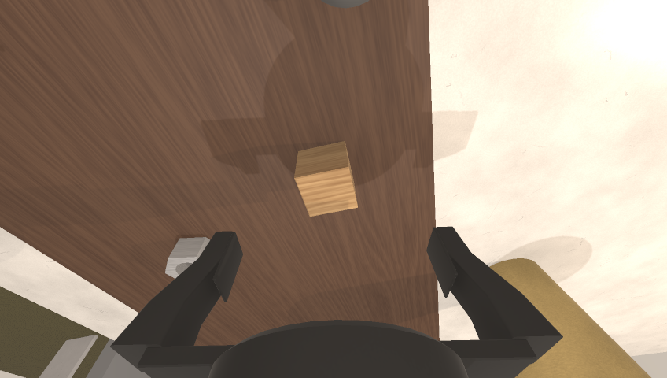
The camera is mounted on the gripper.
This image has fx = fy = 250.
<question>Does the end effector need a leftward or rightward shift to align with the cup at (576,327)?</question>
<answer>right</answer>
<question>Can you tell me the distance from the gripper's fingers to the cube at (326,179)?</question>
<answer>3.4 centimeters</answer>
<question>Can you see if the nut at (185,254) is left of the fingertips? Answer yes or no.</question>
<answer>yes</answer>
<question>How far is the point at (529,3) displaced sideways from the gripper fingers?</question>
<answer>right by 9.4 centimeters</answer>
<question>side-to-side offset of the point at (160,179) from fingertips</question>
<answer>left by 12.1 centimeters</answer>
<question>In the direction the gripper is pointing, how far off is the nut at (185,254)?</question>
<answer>4.0 centimeters</answer>
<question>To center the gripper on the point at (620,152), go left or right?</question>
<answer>right</answer>
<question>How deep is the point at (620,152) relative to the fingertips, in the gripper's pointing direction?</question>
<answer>6.2 centimeters</answer>
